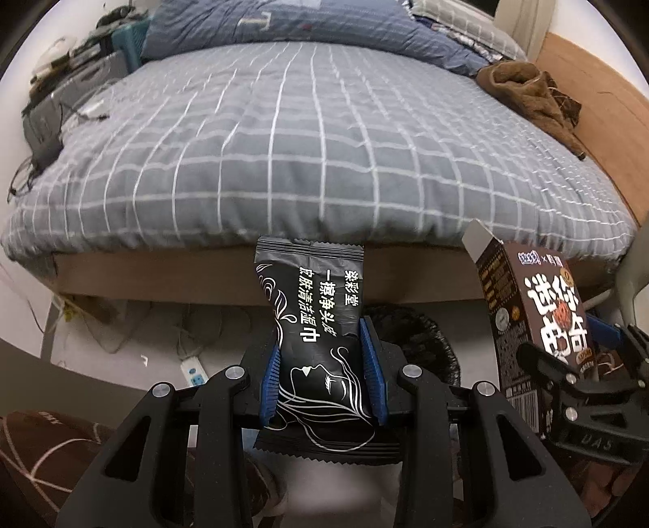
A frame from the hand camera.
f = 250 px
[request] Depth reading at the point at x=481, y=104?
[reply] 17.4 inches
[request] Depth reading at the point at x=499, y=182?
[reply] 9.2 inches
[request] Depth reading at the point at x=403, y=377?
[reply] 2.8 inches
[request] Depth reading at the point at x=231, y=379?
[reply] 2.8 inches
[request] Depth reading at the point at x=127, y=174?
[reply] 7.7 inches
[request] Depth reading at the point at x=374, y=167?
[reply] 8.7 inches
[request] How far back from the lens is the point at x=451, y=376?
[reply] 14.5 inches
